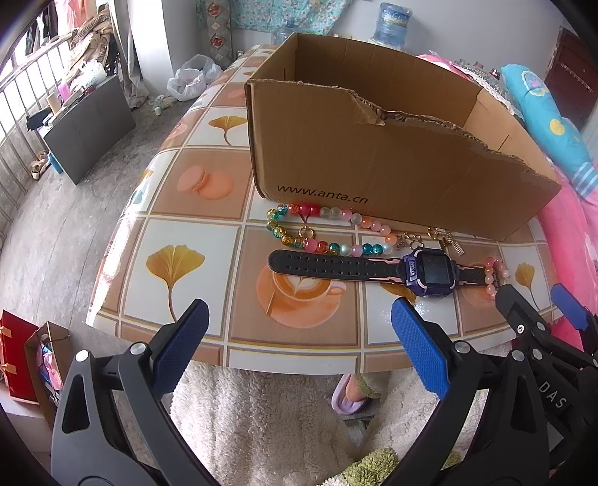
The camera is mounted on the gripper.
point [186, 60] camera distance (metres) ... 1.147
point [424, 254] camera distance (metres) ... 0.172
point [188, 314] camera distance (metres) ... 0.090
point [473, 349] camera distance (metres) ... 0.059
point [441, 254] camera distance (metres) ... 0.173
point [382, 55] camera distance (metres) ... 0.230
